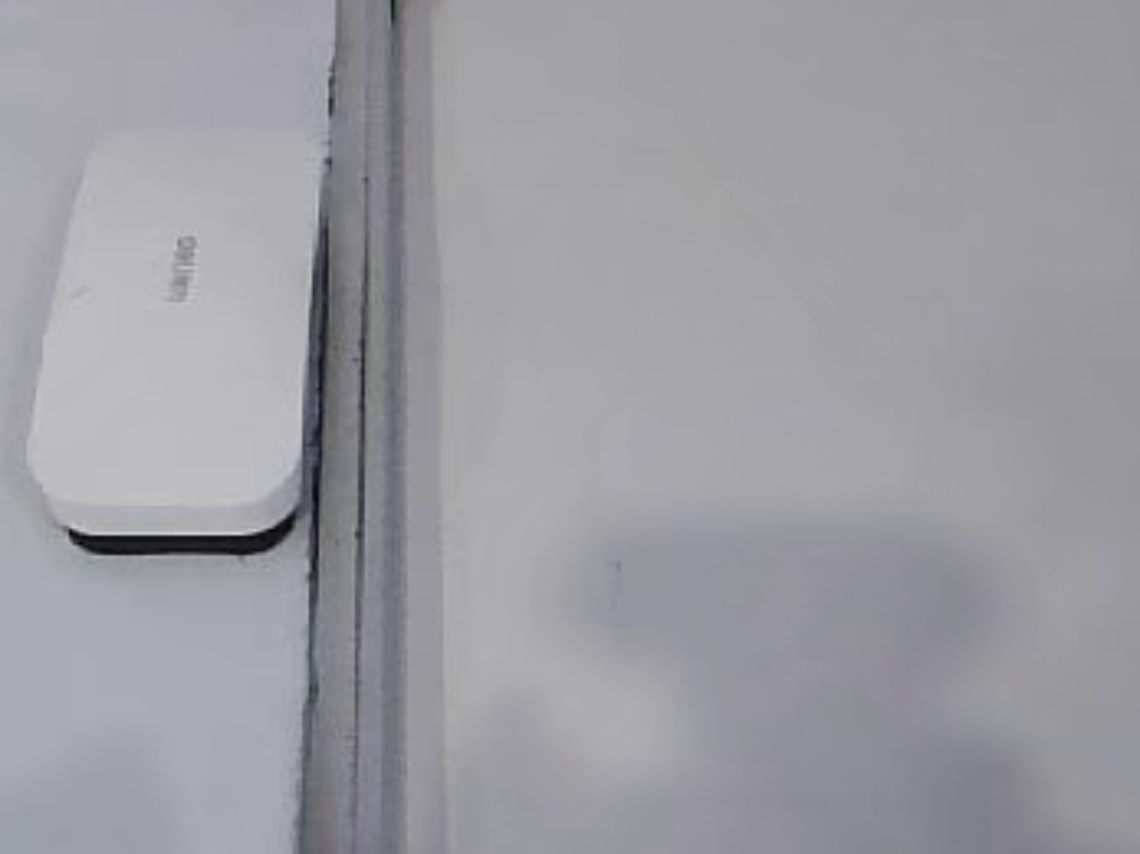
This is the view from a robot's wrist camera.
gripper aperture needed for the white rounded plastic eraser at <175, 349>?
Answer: Edge to edge, the white rounded plastic eraser at <175, 349> spans 6.1 centimeters.
